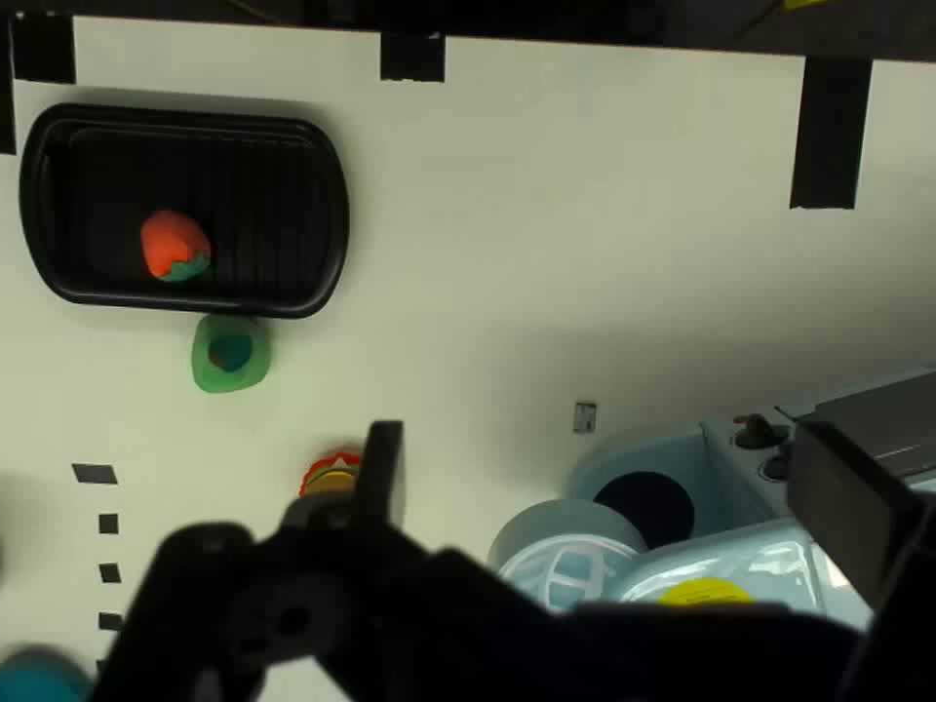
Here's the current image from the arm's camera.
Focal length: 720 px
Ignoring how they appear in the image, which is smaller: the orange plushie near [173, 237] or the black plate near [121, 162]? the orange plushie
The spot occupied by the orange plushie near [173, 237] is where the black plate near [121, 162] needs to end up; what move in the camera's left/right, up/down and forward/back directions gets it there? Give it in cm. 5.2 cm right, 6.4 cm down, 2.8 cm back
